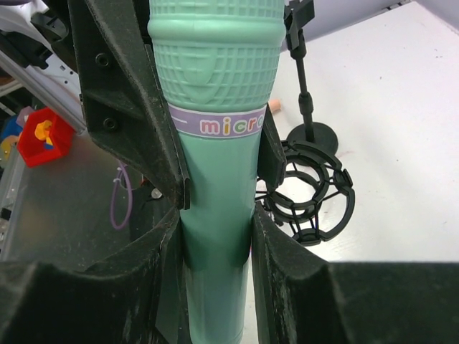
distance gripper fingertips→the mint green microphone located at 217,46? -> Approximately 8.8 cm.
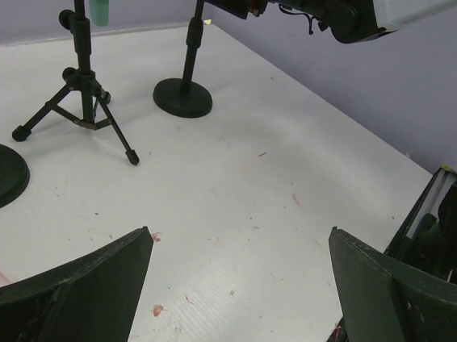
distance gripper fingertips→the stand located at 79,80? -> Approximately 37.3 cm.
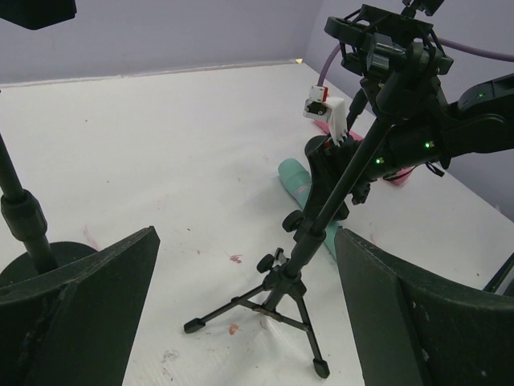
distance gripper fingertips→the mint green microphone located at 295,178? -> Approximately 36.2 cm.
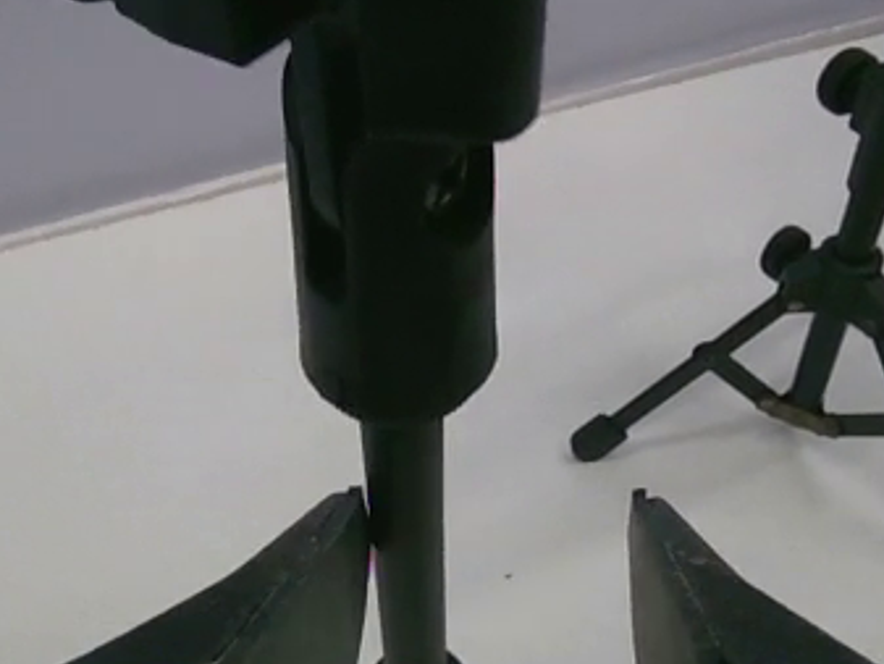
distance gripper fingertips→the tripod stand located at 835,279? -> Approximately 24.5 cm.
